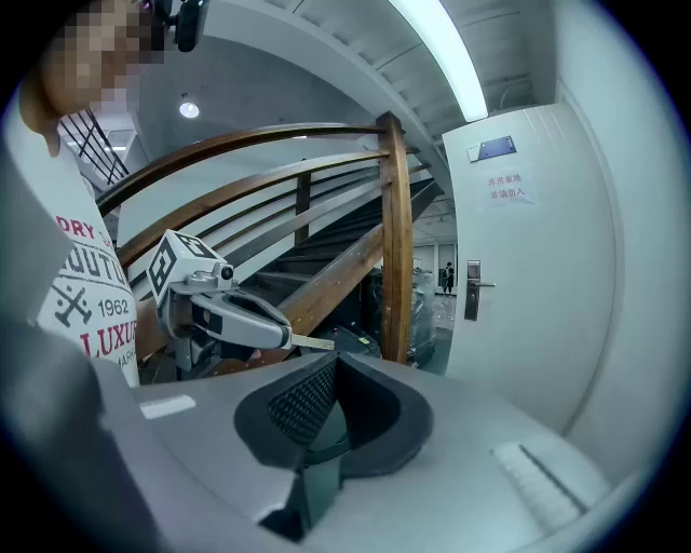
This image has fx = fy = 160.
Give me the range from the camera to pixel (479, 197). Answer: Somewhere near 71.6 centimetres.
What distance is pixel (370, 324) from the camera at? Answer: Depth: 174.4 centimetres.
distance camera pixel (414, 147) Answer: The depth is 136.8 centimetres.
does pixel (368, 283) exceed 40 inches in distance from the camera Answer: Yes.
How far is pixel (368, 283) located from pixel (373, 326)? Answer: The distance is about 47.9 centimetres.
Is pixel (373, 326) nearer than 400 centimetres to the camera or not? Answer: Yes.
